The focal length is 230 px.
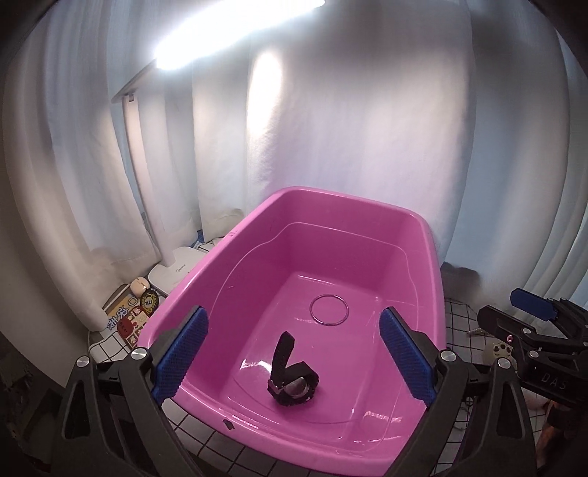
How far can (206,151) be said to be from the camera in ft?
1.301

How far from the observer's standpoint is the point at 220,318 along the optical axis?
0.849 feet

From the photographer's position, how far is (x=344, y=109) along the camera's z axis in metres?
0.309

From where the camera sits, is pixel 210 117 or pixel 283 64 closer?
pixel 283 64

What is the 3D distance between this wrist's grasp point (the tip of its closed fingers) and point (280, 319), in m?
0.267

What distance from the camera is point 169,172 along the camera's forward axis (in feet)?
1.319

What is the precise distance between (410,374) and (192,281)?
199mm

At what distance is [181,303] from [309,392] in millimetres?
196

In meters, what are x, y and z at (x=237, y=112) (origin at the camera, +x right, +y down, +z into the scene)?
(-0.108, -0.256, 0.369)

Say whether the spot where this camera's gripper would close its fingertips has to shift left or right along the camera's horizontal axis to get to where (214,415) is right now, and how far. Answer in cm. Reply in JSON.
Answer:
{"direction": "left", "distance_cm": 5.2}

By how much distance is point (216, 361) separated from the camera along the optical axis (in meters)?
0.254

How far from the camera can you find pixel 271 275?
1.251 ft

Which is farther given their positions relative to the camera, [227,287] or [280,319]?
[280,319]

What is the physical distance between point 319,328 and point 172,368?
0.323 meters

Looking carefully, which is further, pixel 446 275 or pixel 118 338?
pixel 446 275

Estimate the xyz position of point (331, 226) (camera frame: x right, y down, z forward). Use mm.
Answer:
(65, -33, 388)

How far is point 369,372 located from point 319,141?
1.249 ft

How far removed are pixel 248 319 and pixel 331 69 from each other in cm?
41.1

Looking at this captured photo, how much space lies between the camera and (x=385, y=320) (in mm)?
103

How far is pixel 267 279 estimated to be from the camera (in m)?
0.371

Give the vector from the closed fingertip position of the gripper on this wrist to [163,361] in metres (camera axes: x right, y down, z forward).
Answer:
(-0.048, 0.008, -0.066)

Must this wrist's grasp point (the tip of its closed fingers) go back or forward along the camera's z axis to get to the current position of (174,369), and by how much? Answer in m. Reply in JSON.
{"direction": "back", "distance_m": 0.060}

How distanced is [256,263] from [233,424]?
23.8 cm

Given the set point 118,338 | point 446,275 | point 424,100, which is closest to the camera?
point 424,100

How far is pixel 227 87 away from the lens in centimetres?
32.1

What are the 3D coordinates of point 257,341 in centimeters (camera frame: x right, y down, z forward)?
(-6.1, 15.7, 34.1)

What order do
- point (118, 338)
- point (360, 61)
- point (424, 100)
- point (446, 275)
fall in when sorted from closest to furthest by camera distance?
point (424, 100) < point (360, 61) < point (118, 338) < point (446, 275)
